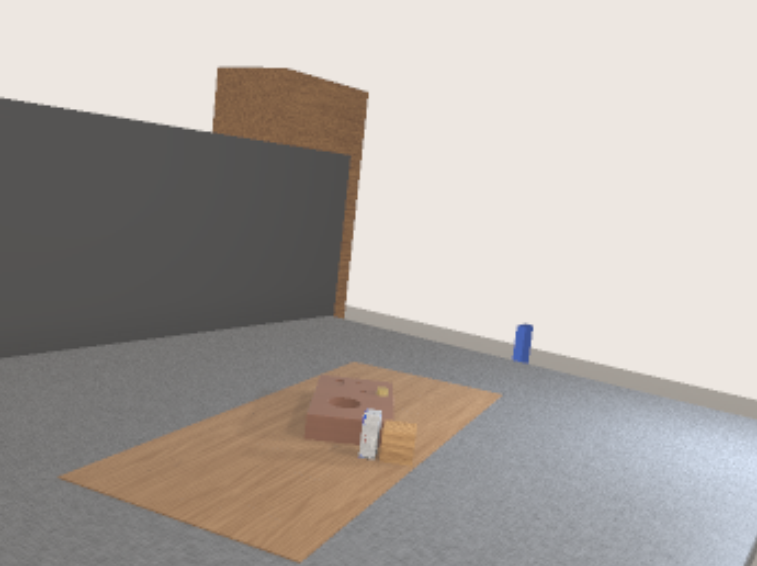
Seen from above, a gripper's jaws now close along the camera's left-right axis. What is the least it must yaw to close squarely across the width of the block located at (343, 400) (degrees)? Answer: Approx. 0°.
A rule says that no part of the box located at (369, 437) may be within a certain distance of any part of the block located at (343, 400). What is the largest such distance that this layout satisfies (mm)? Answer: Approx. 20 millimetres.
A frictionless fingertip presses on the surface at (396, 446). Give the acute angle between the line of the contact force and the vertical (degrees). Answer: Approx. 90°.
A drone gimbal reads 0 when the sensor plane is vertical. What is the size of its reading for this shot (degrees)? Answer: Approx. 7°.
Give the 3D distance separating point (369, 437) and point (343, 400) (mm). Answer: Approx. 138 millimetres.
